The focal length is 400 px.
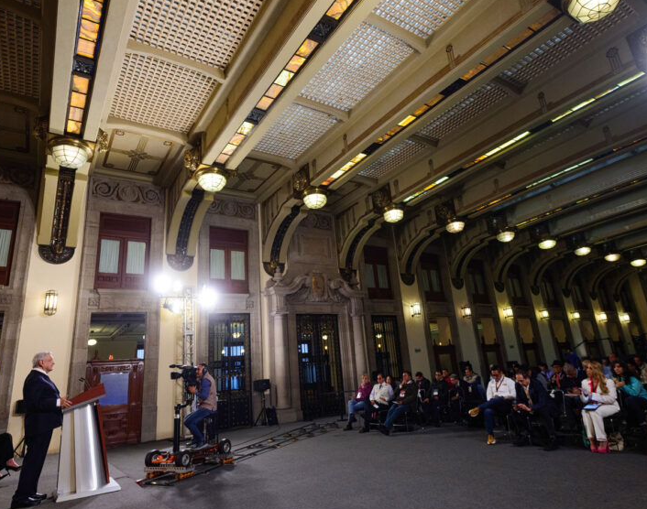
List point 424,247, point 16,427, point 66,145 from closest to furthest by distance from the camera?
1. point 66,145
2. point 16,427
3. point 424,247

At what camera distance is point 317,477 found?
5.02 meters

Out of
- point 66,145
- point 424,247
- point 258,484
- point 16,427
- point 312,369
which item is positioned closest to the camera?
point 258,484

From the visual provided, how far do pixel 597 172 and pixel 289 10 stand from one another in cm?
1073

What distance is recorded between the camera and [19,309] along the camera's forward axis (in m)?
8.26

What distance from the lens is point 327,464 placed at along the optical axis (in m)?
5.69

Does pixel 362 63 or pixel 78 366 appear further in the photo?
pixel 78 366

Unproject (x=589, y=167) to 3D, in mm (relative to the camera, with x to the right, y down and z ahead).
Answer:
(6848, -2254, 10337)

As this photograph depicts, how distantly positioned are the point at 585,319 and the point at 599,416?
18.8m

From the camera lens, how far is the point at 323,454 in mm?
6401

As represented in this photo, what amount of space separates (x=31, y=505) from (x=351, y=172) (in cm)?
786

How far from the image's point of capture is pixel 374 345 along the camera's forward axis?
13.0 metres

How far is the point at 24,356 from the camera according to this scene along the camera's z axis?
8.04 metres

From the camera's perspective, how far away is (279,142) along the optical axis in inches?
363

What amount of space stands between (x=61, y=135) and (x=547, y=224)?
15.7m

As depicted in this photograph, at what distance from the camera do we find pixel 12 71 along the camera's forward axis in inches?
250

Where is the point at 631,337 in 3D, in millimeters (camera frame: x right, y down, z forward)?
(17589, 4729, 23063)

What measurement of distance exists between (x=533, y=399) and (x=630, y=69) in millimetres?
5630

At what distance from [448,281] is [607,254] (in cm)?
847

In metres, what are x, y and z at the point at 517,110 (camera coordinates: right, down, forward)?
(4.00, -2.98, 8.27)

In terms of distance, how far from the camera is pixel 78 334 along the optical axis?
8.68 m

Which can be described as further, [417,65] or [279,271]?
[279,271]

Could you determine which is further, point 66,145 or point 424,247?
point 424,247
